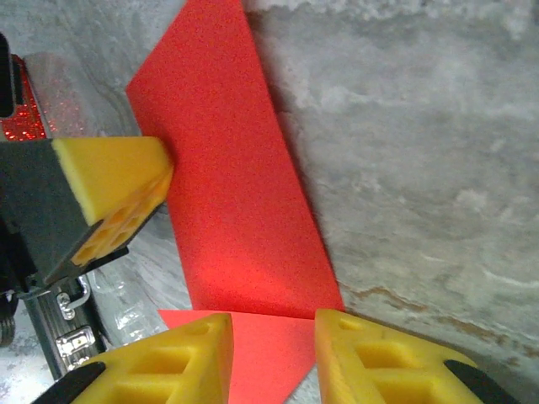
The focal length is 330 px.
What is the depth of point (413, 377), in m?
0.06
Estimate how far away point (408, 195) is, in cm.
7.0
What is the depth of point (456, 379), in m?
0.06
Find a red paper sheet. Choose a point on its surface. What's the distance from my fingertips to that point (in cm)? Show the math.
Where the fingertips would meet: at (274, 326), depth ~ 9.3 cm
Red paper sheet: at (253, 256), depth ~ 11.8 cm
Ahead = object depth - fingertip depth = 11.8 - 9.3 = 2.5 cm
Right of the fingertips ~ -0.7 cm
Down from the fingertips ~ -1.6 cm
Distance = sqrt(ahead**2 + right**2 + down**2) = sqrt(2.5**2 + (-0.7)**2 + (-1.6)**2) = 3.0 cm
